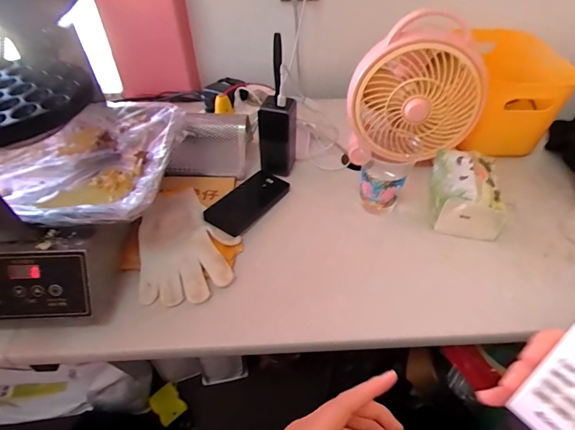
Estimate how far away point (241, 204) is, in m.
0.583
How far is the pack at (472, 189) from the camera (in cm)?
56.7
